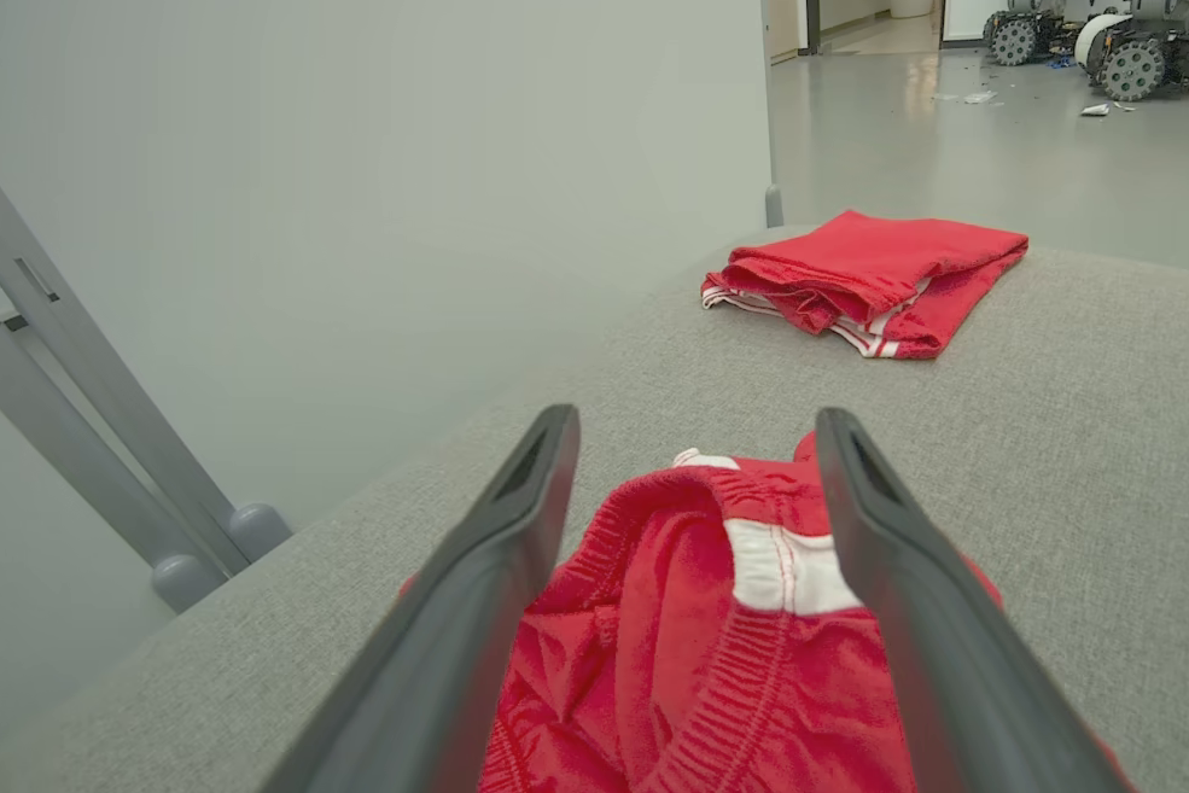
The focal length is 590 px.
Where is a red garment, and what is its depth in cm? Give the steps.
Location: (879, 279)
Edge pixels: (721, 271), (983, 295)
Span in pixels = √((983 − 721)² + (295 − 271)²) = 263 px
True span ≈ 18.4 cm
Distance from the camera = focal length × true span / span in pixels = 590 × 18.4 / 263 = 41.3 cm
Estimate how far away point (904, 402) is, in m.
0.327
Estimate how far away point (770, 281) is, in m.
0.409
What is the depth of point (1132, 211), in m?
1.582
